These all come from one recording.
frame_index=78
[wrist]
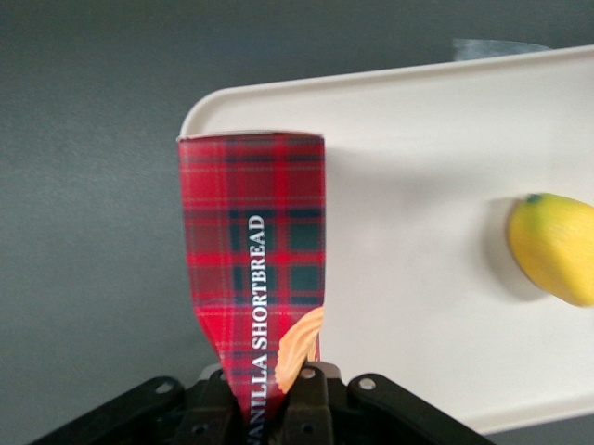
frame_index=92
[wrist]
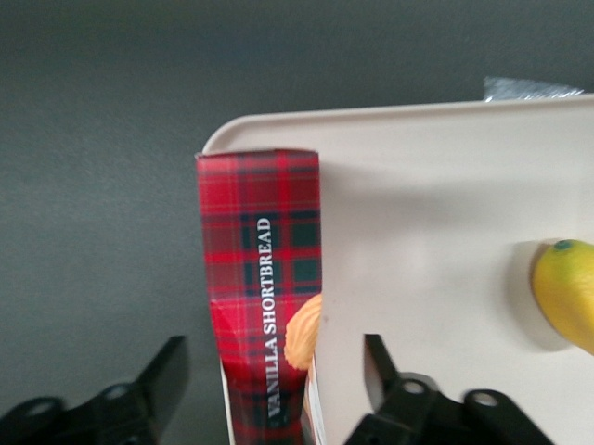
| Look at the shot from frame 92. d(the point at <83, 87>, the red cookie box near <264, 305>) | 178 mm |
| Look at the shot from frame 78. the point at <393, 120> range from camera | 234 mm |
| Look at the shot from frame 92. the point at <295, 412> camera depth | 124 mm |
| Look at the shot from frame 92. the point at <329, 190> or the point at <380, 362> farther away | The point at <329, 190> |
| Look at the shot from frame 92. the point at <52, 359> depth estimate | 221 mm |
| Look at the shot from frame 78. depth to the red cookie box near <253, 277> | 97 mm |
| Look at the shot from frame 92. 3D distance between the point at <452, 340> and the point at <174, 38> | 259 mm |
